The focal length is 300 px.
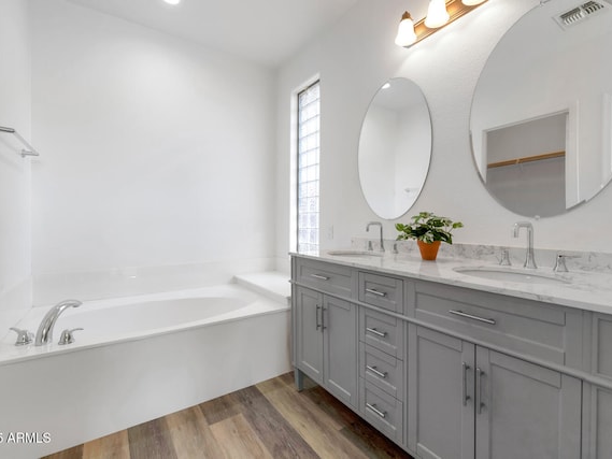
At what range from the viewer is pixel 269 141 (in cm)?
336

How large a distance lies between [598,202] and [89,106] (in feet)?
10.8

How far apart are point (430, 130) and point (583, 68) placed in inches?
27.5

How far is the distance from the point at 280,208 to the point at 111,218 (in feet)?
5.14

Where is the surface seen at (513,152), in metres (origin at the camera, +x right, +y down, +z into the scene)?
(1.00, -0.37, 1.39)

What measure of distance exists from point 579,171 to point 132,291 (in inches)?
122

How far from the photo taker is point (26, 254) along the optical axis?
7.10 feet

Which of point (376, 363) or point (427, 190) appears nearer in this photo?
point (376, 363)

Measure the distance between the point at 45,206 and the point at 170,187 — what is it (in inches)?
34.8

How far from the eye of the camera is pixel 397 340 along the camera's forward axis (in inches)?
51.4

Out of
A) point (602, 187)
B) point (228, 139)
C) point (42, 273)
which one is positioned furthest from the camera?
point (228, 139)

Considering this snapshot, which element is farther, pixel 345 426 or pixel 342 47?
pixel 342 47

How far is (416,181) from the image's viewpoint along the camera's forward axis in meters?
1.83

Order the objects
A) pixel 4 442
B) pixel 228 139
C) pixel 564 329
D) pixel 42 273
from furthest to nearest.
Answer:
pixel 228 139 > pixel 42 273 > pixel 4 442 > pixel 564 329

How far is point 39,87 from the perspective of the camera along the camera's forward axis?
89.4 inches

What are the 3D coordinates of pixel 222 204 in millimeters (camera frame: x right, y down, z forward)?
(-851, -254, 3088)

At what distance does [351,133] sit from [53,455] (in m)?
2.61

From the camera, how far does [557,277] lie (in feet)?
3.59

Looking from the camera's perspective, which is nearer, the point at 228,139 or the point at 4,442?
the point at 4,442

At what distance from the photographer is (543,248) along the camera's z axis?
1284 mm

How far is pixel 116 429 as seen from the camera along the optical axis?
5.50ft

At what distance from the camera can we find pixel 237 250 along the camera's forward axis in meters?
3.19

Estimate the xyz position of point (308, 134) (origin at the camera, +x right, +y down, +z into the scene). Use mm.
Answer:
(30, -963, 3034)
